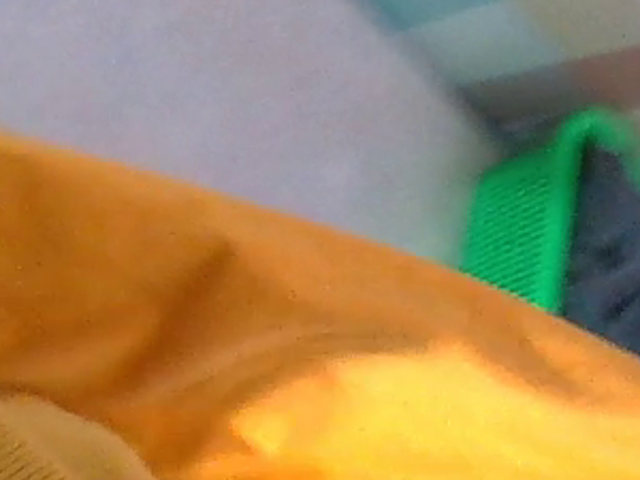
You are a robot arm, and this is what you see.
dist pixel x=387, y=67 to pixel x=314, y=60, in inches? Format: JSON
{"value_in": 3.3}

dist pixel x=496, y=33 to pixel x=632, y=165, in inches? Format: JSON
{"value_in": 6.3}

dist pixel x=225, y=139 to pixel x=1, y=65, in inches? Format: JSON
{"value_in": 5.7}

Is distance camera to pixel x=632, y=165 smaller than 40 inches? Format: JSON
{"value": true}

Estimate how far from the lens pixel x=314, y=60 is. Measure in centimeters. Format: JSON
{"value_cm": 56.5}

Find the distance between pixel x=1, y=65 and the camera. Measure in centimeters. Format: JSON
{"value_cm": 38.6}

